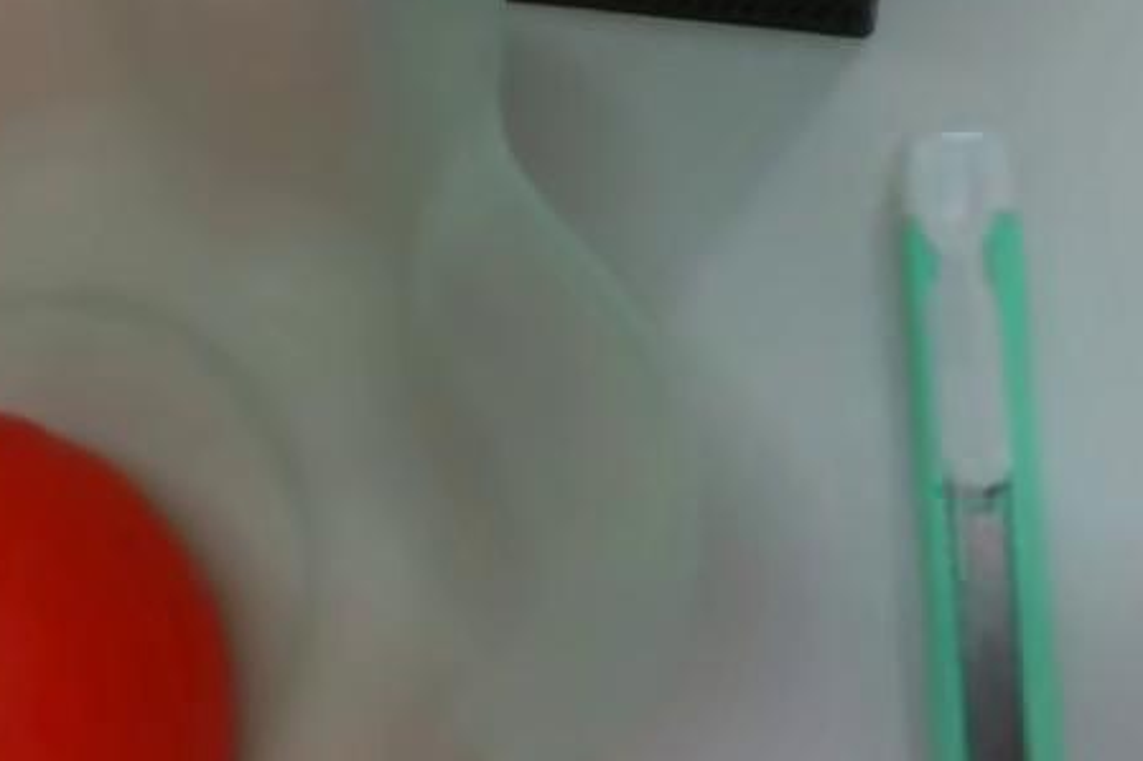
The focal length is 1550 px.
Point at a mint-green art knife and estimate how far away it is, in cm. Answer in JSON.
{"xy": [994, 683], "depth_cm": 19.5}
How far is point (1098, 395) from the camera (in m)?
0.206
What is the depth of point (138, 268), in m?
0.237
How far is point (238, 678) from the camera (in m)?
0.217
